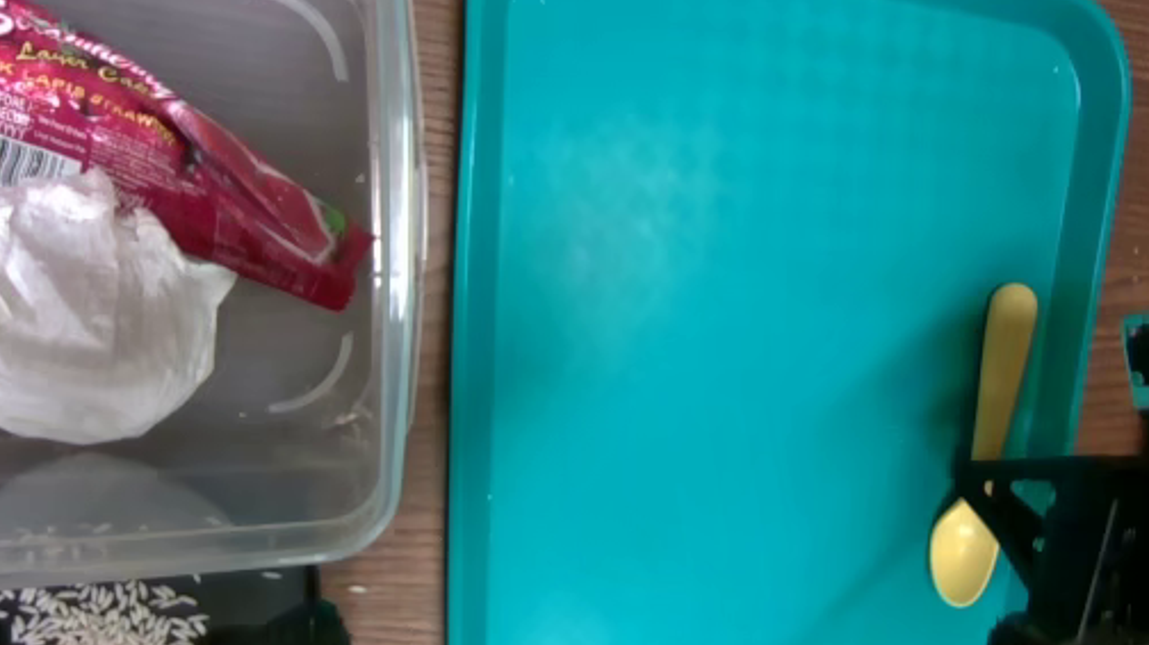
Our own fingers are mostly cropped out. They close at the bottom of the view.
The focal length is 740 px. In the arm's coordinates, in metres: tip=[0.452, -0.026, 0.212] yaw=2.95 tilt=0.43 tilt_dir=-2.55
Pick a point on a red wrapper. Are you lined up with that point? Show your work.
Red wrapper: pixel (58, 108)
Spot straight below the gripper: (502, 380)
Offset right in the picture ≈ -0.134 m
Offset up in the picture ≈ 0.093 m
Picture right, in the arm's axes = (cos(yaw), sin(yaw)) = (cos(2.95), sin(2.95)) = (-0.982, 0.190)
Picture up, in the arm's axes = (-sin(yaw), cos(yaw)) = (-0.190, -0.982)
Move = offset right * picture right + offset up * picture up = -0.134 * (-0.982, 0.190) + 0.093 * (-0.190, -0.982) = (0.114, -0.117) m
Target = tip + move = (0.452, -0.026) + (0.114, -0.117) = (0.566, -0.143) m
Length of the move = sqrt(0.114^2 + (-0.117)^2) = 0.163 m
Lined up (within 0.02 m)? 0.163 >= 0.02, so no
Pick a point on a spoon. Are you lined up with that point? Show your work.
Spoon: pixel (965, 545)
Spot straight below the gripper: (502, 380)
Offset right in the picture ≈ 0.225 m
Offset up in the picture ≈ -0.091 m
Picture right, in the arm's axes = (cos(yaw), sin(yaw)) = (cos(2.95), sin(2.95)) = (-0.982, 0.190)
Picture up, in the arm's axes = (-sin(yaw), cos(yaw)) = (-0.190, -0.982)
Move = offset right * picture right + offset up * picture up = 0.225 * (-0.982, 0.190) + (-0.091) * (-0.190, -0.982) = (-0.204, 0.132) m
Target = tip + move = (0.452, -0.026) + (-0.204, 0.132) = (0.248, 0.106) m
Length of the move = sqrt((-0.204)^2 + 0.132^2) = 0.243 m
Lined up (within 0.02 m)? 0.243 >= 0.02, so no
